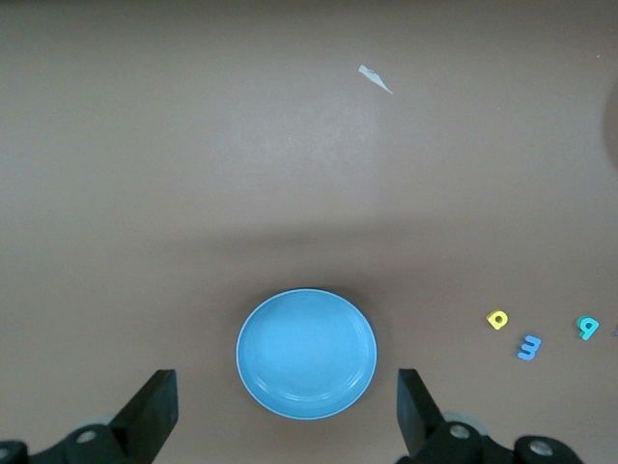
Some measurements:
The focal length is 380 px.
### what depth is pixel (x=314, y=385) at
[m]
0.550 m

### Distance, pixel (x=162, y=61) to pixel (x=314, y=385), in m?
0.496 m

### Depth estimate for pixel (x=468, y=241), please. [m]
0.527 m

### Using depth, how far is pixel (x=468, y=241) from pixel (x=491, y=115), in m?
0.173 m

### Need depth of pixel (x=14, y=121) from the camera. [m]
0.500 m

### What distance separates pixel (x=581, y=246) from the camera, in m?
0.528 m

